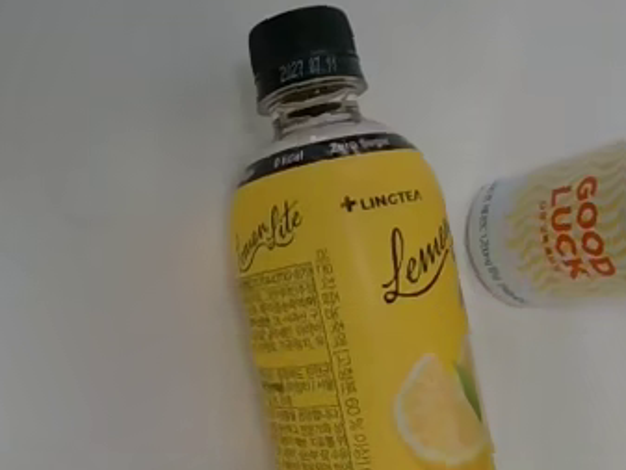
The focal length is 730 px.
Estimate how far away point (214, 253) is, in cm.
23.2
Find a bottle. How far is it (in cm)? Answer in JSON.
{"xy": [363, 448], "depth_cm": 19.0}
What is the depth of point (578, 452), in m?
0.309
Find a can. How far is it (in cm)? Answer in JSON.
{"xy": [613, 225], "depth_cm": 22.2}
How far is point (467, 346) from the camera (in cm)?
20.3
